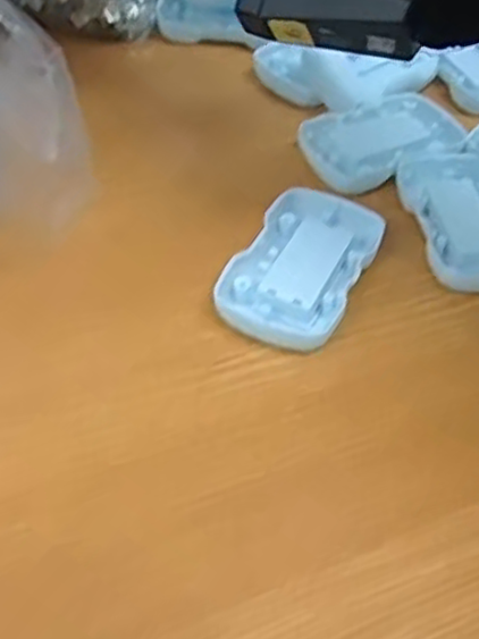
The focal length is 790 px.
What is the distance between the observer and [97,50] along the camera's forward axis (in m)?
0.500

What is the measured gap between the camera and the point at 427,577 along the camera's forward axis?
0.275 m

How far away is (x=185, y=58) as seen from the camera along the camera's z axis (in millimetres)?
496

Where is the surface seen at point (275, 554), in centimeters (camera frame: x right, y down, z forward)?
(1.4, 8.0, 28.0)

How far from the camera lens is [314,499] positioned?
0.964 feet

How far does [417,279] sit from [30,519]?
0.646ft

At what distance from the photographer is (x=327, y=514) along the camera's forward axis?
290 mm

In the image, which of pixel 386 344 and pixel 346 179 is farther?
pixel 346 179

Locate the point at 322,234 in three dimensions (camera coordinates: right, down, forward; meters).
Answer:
(0.040, -0.041, 0.369)

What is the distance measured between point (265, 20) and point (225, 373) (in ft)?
0.465

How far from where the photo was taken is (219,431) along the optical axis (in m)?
0.312

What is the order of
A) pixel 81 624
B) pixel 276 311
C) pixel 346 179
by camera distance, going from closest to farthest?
1. pixel 81 624
2. pixel 276 311
3. pixel 346 179

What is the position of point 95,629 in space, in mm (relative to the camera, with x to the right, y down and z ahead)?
(-43, 95, 263)

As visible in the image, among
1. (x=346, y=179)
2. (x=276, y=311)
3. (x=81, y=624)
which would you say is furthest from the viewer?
(x=346, y=179)

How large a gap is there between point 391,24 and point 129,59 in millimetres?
261

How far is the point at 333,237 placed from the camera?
0.368m

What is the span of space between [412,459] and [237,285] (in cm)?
10.6

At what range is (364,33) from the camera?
0.287 meters

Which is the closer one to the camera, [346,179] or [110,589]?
[110,589]

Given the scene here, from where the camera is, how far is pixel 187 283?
1.282ft

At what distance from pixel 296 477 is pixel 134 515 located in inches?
2.33

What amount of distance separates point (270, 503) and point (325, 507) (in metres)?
0.020

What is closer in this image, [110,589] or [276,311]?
[110,589]
